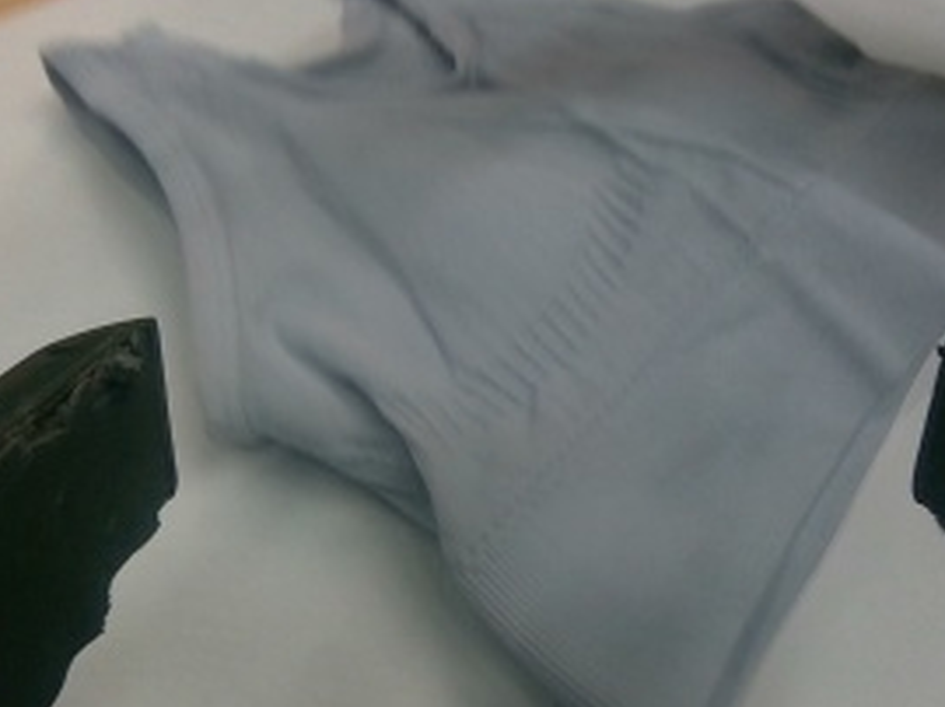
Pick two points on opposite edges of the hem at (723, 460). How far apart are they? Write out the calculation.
Actual span ≈ 7.7 cm
Edges: (586, 378), (835, 527)
Span in the image = √((835 − 586)² + (527 − 378)²) = 290 px
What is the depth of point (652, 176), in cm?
22.2
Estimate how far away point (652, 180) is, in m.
0.22
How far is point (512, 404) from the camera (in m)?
0.19
